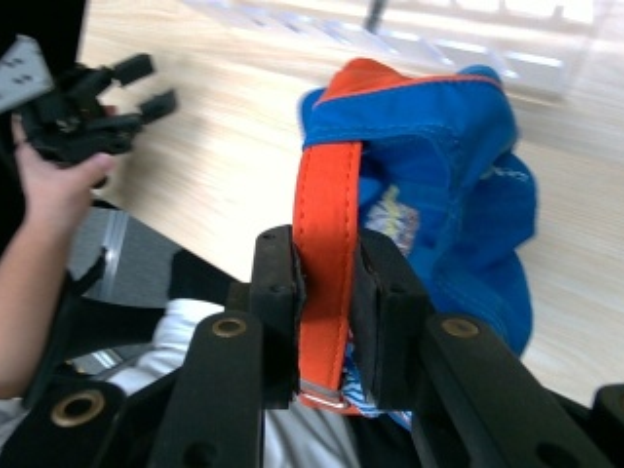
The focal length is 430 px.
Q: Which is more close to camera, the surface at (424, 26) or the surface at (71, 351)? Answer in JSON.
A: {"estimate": "surface at (424, 26)"}
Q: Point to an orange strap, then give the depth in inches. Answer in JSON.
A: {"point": [324, 242], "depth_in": 4}
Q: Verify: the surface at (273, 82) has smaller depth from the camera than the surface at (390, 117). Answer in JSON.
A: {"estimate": false}
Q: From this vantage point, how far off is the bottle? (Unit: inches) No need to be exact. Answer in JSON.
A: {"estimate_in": null}
